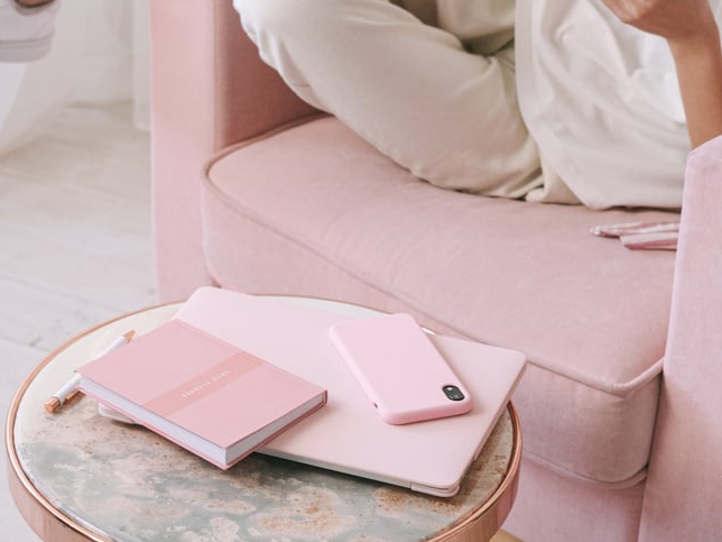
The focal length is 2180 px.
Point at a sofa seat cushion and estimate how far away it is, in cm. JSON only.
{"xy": [460, 277], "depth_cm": 213.3}
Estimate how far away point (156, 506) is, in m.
1.735
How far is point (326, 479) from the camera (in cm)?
177.0
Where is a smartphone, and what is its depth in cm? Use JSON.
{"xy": [399, 368], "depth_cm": 183.0}
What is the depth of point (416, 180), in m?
2.338
